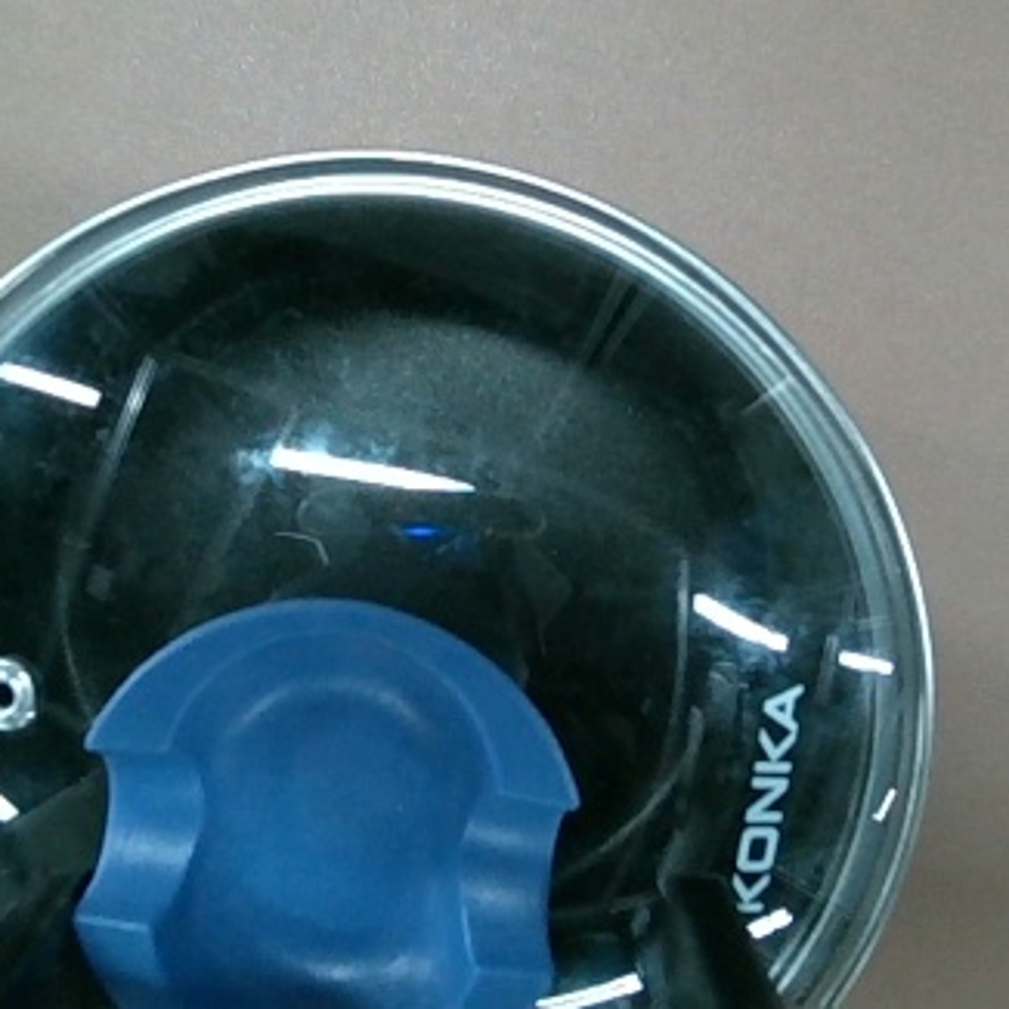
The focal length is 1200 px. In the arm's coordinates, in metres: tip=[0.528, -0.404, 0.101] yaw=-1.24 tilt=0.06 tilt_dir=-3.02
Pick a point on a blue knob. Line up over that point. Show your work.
Blue knob: pixel (338, 793)
Going straight down, the gripper lands at: (386, 918)
Gap right in the image ≈ -0.003 m
Gap up in the image ≈ 0.028 m
Image right, in the arm's axes = (cos(yaw), sin(yaw)) = (cos(-1.24), sin(-1.24)) = (0.325, -0.946)
Image up, in the arm's axes = (-sin(yaw), cos(yaw)) = (0.946, 0.325)
Move = gap right × image right + gap up × image up = -0.003 × (0.325, -0.946) + 0.028 × (0.946, 0.325) = (0.026, 0.012) m
Goal = tip + move = (0.528, -0.404) + (0.026, 0.012) = (0.554, -0.392) m
Distance to move = √(0.026² + 0.012²) = 0.029 m
Already lined up (within 0.02 m)? 0.029 ≥ 0.02, so no
